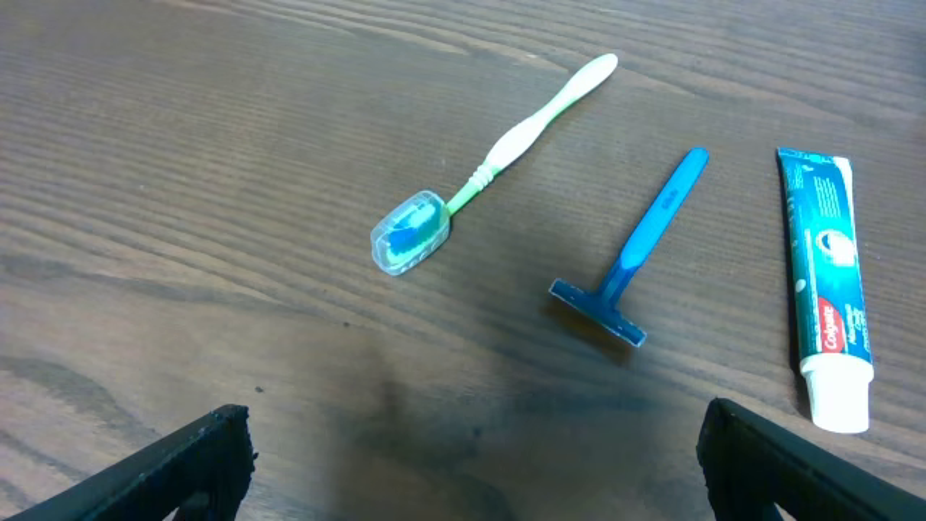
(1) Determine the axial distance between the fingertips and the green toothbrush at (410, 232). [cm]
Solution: Around 11.1 cm.
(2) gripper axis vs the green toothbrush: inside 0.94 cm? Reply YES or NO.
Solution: NO.
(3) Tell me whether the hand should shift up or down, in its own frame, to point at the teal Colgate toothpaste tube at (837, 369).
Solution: Down.
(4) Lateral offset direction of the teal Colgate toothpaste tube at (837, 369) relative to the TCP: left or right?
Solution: Right.
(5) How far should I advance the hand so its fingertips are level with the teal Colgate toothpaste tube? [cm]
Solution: Around 6.5 cm.
